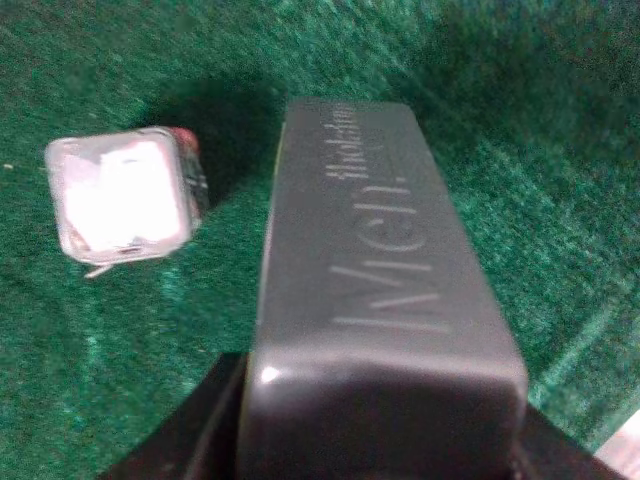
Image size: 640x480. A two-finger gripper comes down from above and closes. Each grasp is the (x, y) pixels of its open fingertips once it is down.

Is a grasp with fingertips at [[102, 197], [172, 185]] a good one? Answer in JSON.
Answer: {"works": false, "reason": "too_narrow"}

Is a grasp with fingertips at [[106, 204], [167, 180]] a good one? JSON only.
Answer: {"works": false, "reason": "too_narrow"}

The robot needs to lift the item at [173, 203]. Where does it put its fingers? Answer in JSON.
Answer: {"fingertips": [[47, 204], [224, 179]]}

